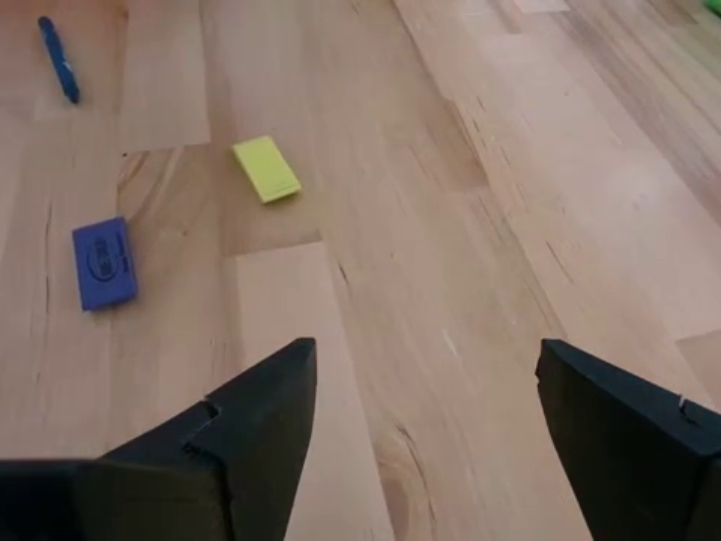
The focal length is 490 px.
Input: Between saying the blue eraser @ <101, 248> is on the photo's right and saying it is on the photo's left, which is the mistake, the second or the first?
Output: the first
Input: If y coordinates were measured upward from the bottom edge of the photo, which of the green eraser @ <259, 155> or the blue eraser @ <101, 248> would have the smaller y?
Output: the blue eraser
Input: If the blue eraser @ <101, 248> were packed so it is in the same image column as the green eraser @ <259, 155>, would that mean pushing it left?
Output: no
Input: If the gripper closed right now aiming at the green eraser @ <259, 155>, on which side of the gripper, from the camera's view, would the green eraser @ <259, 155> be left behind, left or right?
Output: left
